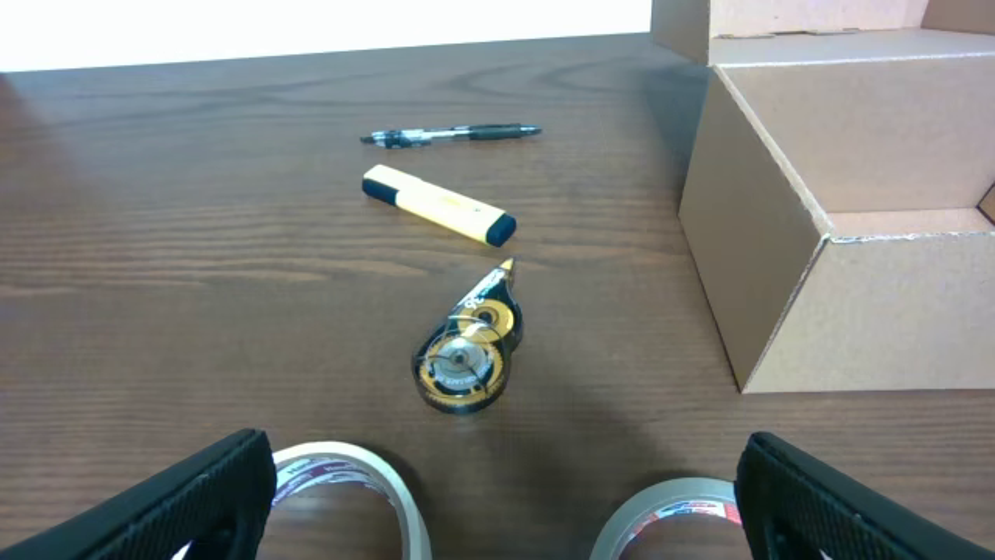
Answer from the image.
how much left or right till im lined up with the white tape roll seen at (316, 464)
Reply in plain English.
The left-right offset of the white tape roll seen at (316, 464) with respect to the end effector is 7.6 cm left.
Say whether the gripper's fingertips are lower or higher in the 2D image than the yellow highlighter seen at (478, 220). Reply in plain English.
In the 2D image, the gripper's fingertips appear lower than the yellow highlighter seen at (478, 220).
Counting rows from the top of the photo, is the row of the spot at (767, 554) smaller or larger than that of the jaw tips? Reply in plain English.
The row number is larger for the spot at (767, 554).
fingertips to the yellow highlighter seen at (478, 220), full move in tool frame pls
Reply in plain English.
The fingertips will meet the yellow highlighter seen at (478, 220) after a gripper-frame move of 1.5 cm left, 3.3 cm down and 23.0 cm forward.
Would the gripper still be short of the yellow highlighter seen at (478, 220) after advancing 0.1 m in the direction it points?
Yes.
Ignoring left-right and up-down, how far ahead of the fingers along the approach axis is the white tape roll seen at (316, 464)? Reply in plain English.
Along where the gripper points, the separation between its tips and the white tape roll seen at (316, 464) is 8.3 cm.
